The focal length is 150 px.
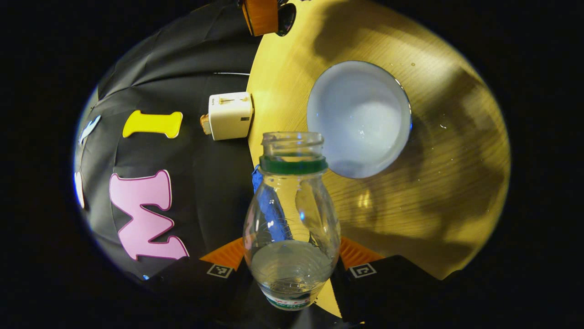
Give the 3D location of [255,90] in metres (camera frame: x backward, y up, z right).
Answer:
(-0.425, 0.294, -0.121)

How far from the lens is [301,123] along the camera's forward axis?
0.767 feet

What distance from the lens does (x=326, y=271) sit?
0.066 m

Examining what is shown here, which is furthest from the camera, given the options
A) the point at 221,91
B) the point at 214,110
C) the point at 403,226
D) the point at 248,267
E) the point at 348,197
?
the point at 221,91

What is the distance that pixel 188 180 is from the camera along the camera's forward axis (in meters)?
0.402

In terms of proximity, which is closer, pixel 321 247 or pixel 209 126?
pixel 321 247

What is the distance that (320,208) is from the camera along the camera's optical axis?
0.080 metres

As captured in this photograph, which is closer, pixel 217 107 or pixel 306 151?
pixel 306 151

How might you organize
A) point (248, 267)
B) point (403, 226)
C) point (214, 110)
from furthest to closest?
point (214, 110), point (403, 226), point (248, 267)

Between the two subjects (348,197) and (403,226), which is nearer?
(403,226)

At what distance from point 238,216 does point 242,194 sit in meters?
0.089

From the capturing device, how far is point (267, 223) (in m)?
0.076

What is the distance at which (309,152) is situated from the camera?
0.080 meters

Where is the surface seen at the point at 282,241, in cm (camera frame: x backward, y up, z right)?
(-7.3, -4.8, -0.5)

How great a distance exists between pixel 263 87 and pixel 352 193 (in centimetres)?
38.9

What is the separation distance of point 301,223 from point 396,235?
4.76 inches

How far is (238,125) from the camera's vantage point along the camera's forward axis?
49.5 cm

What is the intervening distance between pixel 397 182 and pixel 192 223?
1.642 feet

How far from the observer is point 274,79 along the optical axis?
287 mm

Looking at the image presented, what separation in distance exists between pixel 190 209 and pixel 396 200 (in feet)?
1.645

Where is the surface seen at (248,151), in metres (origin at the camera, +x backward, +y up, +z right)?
(-0.594, 0.071, -0.179)

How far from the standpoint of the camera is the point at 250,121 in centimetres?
52.4

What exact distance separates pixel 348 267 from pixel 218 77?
76.6cm
